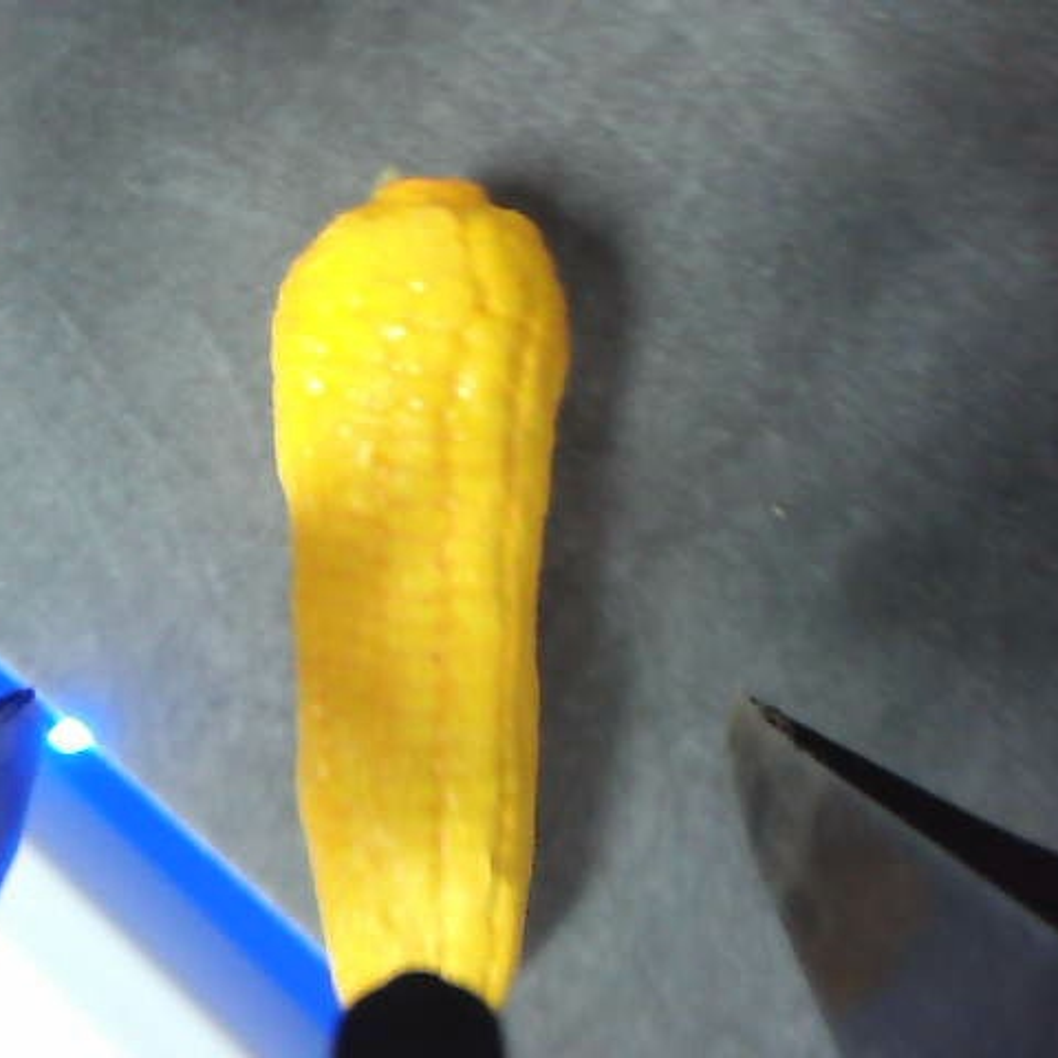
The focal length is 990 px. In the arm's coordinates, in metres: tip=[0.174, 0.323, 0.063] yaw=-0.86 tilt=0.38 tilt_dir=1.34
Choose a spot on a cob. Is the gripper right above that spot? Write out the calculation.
Cob: at (419, 576)
Spot straight below the gripper: (433, 737)
Gap right in the picture: about -0.002 m
Gap up in the picture: about 0.023 m
Picture right, in the arm's axes = (cos(yaw), sin(yaw)) = (cos(-0.86), sin(-0.86)) = (0.652, -0.758)
Picture up, in the arm's axes = (-sin(yaw), cos(yaw)) = (0.758, 0.652)
Move = gap right * picture right + gap up * picture up = -0.002 * (0.652, -0.758) + 0.023 * (0.758, 0.652) = (0.016, 0.017) m
New position = tip + move = (0.174, 0.323) + (0.016, 0.017) = (0.190, 0.340) m
Distance to move = sqrt(0.016^2 + 0.017^2) = 0.023 m
Lined up (within 0.02 m)? 0.023 >= 0.02, so no
